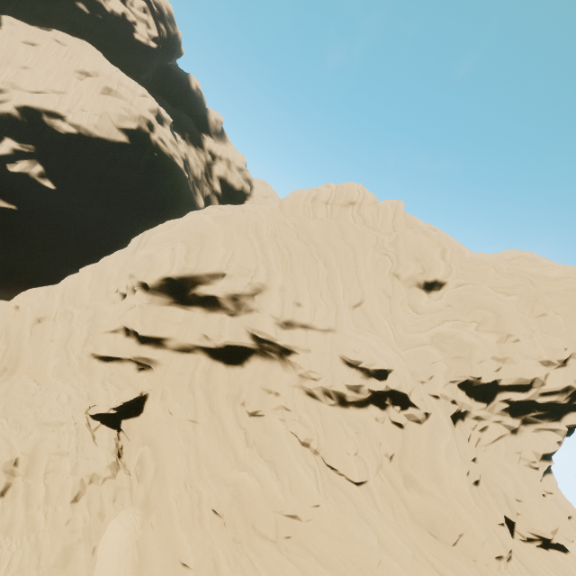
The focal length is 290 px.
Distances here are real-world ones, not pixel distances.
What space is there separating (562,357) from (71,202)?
65200 mm

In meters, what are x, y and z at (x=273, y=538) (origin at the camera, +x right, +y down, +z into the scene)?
(-0.77, 12.95, 14.88)

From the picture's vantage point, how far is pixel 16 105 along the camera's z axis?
41.2 m

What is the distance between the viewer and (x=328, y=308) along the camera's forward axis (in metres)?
22.8

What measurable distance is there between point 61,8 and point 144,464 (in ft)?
249

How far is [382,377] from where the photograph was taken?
20266 mm

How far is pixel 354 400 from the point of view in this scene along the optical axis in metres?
21.0

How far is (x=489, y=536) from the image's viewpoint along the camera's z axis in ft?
53.3

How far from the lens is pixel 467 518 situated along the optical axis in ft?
54.6

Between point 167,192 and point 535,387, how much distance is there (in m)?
65.2

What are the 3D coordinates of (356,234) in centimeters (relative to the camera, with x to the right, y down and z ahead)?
(716, -557, 2995)

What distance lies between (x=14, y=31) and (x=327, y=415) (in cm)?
7094

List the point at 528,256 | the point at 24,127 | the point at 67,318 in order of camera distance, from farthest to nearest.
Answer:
the point at 24,127 > the point at 528,256 > the point at 67,318

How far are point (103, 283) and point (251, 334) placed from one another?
59.8 ft

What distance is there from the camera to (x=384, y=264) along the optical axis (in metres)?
27.4

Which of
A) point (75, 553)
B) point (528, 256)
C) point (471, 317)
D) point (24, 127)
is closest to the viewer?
point (75, 553)

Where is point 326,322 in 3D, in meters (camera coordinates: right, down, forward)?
(2.96, 2.68, 22.31)

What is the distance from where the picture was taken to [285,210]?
1283 inches

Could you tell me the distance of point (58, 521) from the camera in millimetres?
13047

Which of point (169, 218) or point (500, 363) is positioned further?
point (169, 218)

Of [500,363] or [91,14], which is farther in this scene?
[91,14]

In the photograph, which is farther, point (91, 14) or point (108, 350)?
point (91, 14)

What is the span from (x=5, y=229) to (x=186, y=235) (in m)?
42.7
